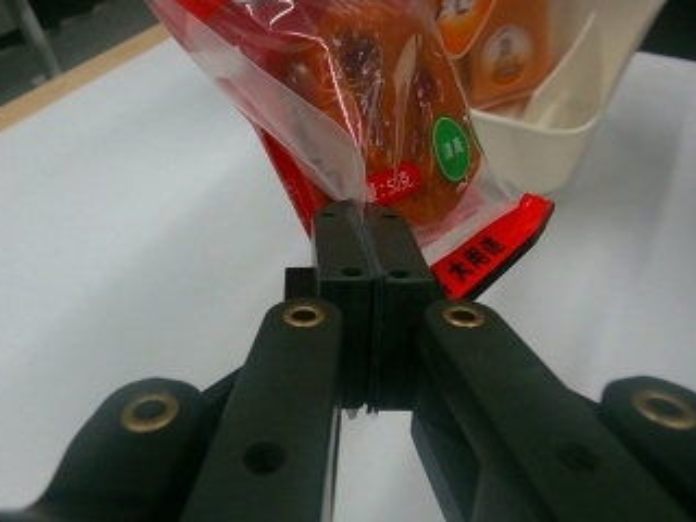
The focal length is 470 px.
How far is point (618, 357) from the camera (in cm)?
21.2
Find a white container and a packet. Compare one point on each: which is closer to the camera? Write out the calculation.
White container: at (536, 144), depth ≈ 24.6 cm
Packet: at (331, 70), depth ≈ 12.9 cm
Comparison: 12.9 < 24.6
Answer: packet
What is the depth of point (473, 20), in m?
0.284
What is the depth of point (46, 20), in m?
2.046
